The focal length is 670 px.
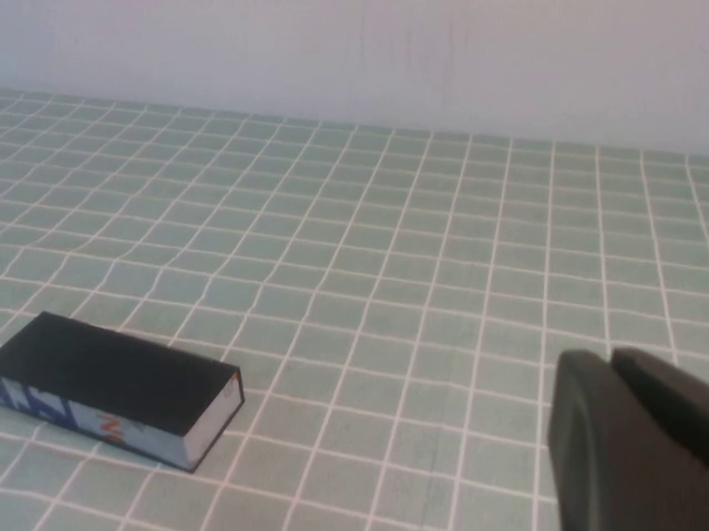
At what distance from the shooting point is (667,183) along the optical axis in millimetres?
766

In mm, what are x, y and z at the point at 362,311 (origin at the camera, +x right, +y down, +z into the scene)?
(9, 28, 592)

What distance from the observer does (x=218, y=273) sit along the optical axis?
2.114 feet

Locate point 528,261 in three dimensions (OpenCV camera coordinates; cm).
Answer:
(17.0, -1.7, 64.8)

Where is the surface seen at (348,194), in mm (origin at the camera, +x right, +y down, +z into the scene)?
(-4, -98, 768)

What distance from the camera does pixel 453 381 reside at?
1.702 feet

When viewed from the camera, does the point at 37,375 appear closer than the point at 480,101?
Yes

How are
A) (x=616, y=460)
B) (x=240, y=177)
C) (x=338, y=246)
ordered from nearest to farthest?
(x=616, y=460) < (x=338, y=246) < (x=240, y=177)

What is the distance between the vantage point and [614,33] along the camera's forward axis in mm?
756

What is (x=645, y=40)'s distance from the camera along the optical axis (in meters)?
0.75

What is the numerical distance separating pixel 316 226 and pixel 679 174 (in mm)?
427

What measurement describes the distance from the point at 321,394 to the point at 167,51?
1.914 feet

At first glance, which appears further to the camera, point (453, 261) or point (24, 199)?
point (24, 199)

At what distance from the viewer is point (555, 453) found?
11.8 cm

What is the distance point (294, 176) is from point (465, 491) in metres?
0.47

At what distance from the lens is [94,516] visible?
0.43 m

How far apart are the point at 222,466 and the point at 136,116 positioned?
2.100ft

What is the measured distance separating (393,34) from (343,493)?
1.879 feet

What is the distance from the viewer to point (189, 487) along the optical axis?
444mm

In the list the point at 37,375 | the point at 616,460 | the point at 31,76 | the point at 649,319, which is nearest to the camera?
the point at 616,460

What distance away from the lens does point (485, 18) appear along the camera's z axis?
77.4 cm

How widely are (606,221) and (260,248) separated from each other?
0.36 meters

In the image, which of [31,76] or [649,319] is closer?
[649,319]
